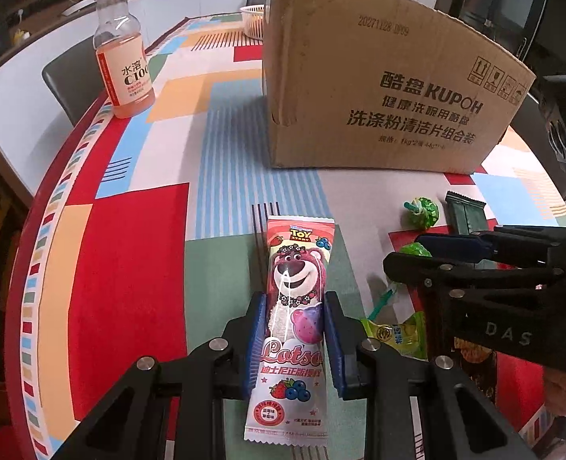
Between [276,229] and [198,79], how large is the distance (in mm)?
300

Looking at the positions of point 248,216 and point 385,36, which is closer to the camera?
point 385,36

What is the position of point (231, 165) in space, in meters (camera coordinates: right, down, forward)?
(-0.044, -0.055, 0.202)

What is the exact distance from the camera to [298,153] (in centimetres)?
18.2

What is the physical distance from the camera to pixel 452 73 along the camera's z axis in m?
0.115

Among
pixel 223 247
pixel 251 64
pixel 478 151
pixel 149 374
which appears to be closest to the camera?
pixel 149 374

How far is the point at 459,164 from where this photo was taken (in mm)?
201

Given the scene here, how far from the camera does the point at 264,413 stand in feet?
0.293

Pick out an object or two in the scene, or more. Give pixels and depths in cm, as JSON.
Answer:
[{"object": "Lotso pack", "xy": [293, 325], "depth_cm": 10.7}, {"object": "box", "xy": [377, 96], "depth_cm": 13.9}]

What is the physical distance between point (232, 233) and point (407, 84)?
159 millimetres

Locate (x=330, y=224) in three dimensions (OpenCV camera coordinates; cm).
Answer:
(2.7, -0.3, 14.1)

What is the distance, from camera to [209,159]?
0.205 m

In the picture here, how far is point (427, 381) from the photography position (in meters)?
0.059

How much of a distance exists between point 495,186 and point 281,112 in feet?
0.911

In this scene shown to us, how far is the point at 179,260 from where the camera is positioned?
0.154 m

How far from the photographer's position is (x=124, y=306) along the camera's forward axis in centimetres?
13.3

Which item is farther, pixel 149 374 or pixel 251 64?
pixel 251 64

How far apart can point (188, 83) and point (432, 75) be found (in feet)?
1.040
